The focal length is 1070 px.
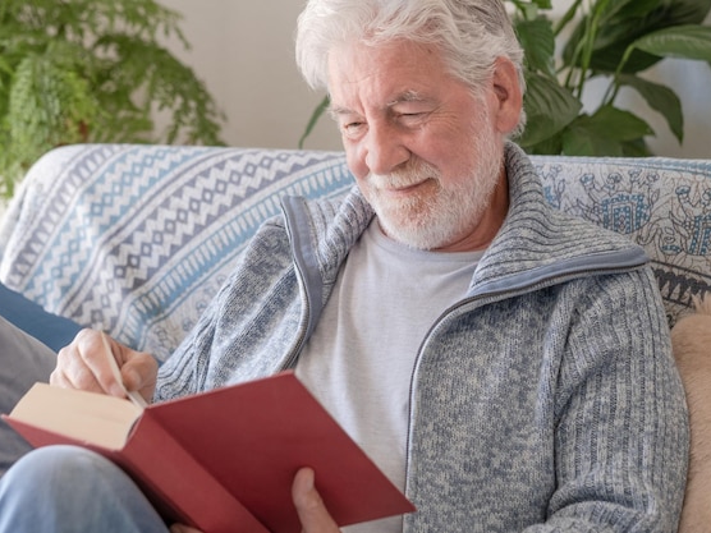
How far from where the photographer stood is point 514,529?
4.07ft

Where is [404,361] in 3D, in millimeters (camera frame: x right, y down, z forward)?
(61, 117, 1333)

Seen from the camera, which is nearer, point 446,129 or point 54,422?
point 54,422

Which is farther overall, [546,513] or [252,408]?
[546,513]

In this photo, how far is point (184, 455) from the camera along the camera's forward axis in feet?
3.27

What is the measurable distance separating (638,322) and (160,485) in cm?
58

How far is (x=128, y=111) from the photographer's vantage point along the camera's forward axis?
275 centimetres

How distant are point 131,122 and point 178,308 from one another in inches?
39.8

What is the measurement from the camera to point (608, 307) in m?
1.26

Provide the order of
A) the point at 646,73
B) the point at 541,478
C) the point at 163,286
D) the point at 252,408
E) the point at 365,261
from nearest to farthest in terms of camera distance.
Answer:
the point at 252,408 → the point at 541,478 → the point at 365,261 → the point at 163,286 → the point at 646,73

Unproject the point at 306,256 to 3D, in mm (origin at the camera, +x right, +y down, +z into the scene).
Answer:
(-67, -14, 1454)

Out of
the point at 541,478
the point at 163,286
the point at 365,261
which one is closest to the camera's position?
the point at 541,478

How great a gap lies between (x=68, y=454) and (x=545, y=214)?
682 millimetres

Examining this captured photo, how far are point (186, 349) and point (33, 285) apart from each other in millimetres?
455

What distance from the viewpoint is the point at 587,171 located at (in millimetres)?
1519

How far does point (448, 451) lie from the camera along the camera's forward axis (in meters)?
1.25

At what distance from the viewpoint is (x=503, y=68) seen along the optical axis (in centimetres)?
138

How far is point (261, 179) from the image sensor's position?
1.75 m

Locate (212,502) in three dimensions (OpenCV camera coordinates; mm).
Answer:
(-140, 232, 1053)

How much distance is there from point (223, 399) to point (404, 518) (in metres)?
0.39

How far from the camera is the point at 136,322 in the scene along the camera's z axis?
1.76m

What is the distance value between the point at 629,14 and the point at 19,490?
5.41 feet
